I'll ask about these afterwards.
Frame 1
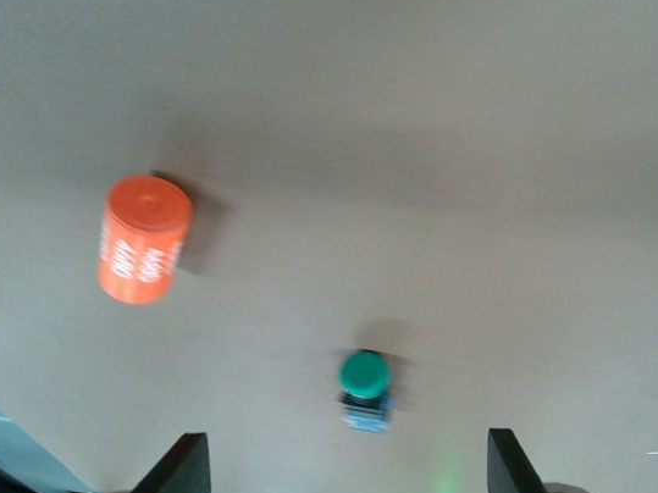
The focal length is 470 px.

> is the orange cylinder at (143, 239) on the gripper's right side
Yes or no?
No
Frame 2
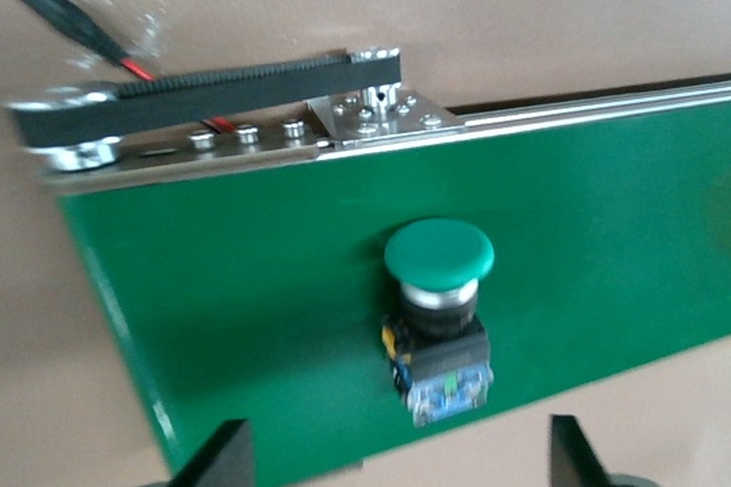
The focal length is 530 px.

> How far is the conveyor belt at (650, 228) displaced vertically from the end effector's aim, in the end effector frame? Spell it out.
Six centimetres up
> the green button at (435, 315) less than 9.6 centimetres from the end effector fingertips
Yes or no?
Yes
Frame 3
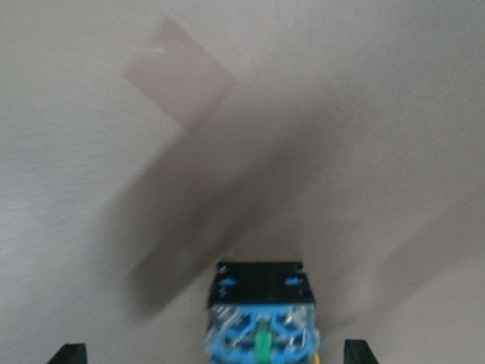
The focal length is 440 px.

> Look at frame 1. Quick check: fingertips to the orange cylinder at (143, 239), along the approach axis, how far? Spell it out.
Twelve centimetres
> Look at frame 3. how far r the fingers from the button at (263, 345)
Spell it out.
Three centimetres
